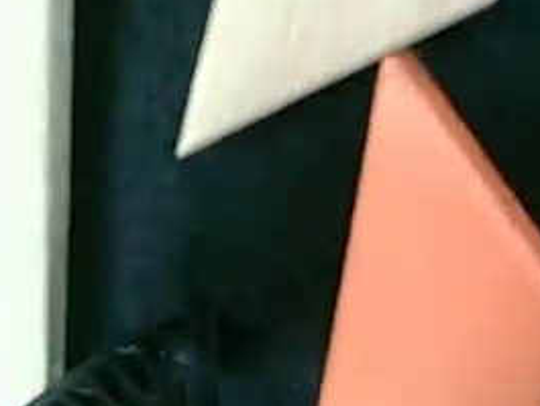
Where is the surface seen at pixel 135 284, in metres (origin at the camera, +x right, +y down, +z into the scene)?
(-0.017, 0.010, 0.115)

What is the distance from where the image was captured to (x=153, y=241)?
0.11 meters

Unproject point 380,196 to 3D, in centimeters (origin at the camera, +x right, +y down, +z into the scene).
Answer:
(1.2, -0.1, 10.0)

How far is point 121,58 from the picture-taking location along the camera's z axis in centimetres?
9.9

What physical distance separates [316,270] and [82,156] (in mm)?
31

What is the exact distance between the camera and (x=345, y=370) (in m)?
0.12

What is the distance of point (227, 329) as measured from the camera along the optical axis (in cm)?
11.7

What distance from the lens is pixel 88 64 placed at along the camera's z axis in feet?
0.33

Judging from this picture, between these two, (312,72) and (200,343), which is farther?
(200,343)

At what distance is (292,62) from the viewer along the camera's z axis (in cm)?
9.4

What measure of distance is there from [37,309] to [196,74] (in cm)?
3.5

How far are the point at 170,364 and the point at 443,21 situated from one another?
0.05 m

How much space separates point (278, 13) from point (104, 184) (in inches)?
1.21

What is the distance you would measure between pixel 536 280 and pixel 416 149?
1.9 cm

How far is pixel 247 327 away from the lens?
117mm

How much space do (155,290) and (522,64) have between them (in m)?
0.05

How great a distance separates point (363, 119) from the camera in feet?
0.33

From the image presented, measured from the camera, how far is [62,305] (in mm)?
115

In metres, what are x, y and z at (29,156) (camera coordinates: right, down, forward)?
(-0.026, -0.005, 0.099)
